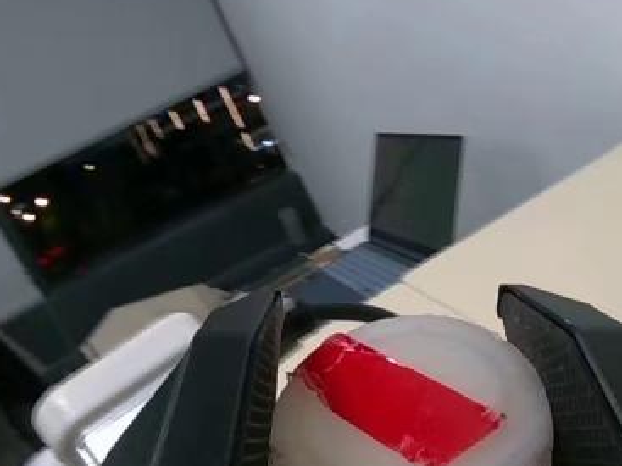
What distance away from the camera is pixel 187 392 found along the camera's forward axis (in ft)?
0.226

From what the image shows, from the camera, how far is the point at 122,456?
0.065 meters

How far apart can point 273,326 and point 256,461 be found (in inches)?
0.79

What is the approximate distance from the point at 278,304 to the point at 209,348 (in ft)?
0.057

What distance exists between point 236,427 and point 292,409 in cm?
2.3

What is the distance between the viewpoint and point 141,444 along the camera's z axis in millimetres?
65

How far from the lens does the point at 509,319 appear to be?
0.096 metres

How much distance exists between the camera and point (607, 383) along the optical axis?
66 mm

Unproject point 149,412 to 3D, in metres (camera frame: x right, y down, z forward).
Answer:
(-0.016, 0.018, 0.069)

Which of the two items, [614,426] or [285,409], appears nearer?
[614,426]

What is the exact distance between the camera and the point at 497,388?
8.0 cm

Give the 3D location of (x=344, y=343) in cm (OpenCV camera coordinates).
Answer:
(0.5, 1.5, 9.0)

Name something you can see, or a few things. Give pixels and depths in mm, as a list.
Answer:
- cap [410, 458]: 73 mm

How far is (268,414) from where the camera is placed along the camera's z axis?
0.258ft

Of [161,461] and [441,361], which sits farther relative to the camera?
[441,361]

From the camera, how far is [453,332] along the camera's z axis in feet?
0.293

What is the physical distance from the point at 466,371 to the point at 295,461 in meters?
0.024
